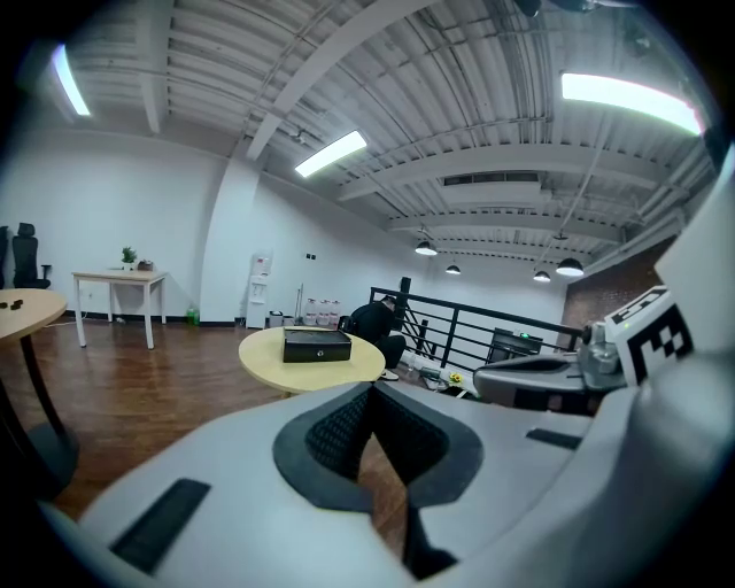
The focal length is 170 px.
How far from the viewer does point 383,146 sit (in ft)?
6.540

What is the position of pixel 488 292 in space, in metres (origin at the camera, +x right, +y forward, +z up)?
(3.983, 5.182, 0.136)

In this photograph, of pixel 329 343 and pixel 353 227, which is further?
pixel 353 227

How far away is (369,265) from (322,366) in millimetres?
4049

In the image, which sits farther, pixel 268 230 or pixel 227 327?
pixel 268 230

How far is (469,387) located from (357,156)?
355.0 cm

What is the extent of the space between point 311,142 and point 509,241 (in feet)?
17.554

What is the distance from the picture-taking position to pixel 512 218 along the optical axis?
273.4 centimetres

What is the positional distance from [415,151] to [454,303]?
2.185 metres

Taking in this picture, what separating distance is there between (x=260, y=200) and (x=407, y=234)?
4328 mm

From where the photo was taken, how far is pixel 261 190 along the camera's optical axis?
2336 mm

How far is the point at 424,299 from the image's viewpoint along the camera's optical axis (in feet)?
7.677

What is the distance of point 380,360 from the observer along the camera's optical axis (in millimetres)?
710

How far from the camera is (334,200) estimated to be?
3338 millimetres

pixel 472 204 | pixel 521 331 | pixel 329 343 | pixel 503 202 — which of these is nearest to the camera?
pixel 329 343

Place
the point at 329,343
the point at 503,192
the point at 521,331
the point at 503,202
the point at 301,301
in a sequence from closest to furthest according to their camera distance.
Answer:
the point at 329,343, the point at 503,192, the point at 503,202, the point at 301,301, the point at 521,331

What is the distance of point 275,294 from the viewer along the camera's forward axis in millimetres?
2905

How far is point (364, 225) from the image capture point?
4.123 meters

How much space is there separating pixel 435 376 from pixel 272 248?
10.386 feet

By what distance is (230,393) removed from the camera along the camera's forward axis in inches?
41.16

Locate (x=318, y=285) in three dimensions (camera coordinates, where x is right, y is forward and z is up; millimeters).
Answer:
(-1074, 3540, 228)

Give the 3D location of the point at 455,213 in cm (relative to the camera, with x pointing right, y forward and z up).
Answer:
(190.8, 344.6, 186.9)

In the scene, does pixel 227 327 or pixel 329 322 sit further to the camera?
pixel 329 322
